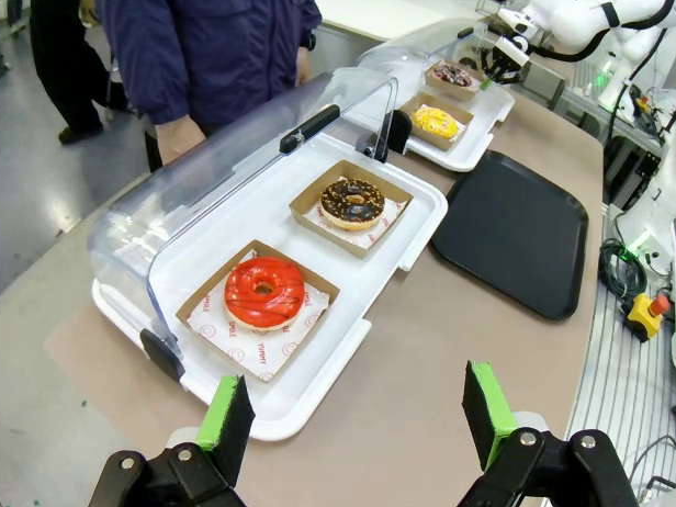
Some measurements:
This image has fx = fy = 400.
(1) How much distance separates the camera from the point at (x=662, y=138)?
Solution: 1150 millimetres from the camera.
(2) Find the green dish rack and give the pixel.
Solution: I don't see the green dish rack anywhere in the frame.
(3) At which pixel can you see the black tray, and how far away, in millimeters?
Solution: (x=516, y=225), 635 millimetres
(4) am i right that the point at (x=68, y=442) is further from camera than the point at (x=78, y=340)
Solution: yes
